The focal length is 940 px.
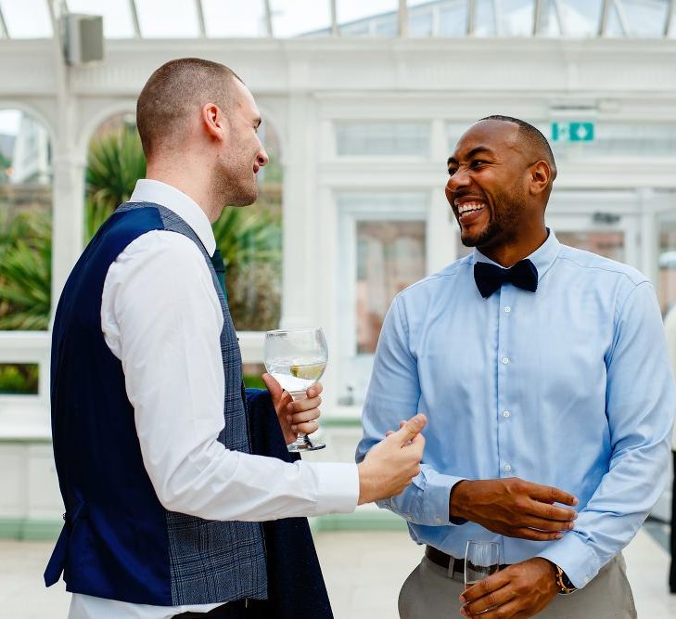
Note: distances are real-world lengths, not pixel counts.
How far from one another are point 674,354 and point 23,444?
4.16 meters

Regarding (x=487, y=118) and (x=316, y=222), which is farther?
(x=316, y=222)

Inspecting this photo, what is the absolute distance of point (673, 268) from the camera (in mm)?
6855

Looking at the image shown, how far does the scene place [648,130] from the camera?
21.8 ft

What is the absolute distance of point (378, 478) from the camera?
1474 mm

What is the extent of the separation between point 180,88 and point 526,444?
880 mm

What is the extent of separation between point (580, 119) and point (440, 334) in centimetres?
508

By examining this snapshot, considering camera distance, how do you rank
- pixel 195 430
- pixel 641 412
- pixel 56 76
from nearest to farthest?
1. pixel 195 430
2. pixel 641 412
3. pixel 56 76

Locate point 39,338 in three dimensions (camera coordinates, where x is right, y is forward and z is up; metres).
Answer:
(-2.08, 6.53, -0.20)

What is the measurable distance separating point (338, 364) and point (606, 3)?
3.12 metres

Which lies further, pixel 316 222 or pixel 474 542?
pixel 316 222

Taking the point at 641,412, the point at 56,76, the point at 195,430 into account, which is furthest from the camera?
the point at 56,76

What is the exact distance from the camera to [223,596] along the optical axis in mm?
1476

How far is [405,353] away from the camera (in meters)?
1.85

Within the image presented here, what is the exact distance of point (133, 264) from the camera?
1.37 meters

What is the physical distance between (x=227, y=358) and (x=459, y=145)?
67cm

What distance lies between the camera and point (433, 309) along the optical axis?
73.5 inches

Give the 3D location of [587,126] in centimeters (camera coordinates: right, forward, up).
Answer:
(173, 648, 126)

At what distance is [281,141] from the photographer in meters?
6.60

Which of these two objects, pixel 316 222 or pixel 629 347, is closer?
pixel 629 347

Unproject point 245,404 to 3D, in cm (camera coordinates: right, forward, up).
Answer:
(-16, 158, -16)

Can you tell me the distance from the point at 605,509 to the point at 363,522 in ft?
16.3

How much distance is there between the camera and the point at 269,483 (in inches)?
54.5
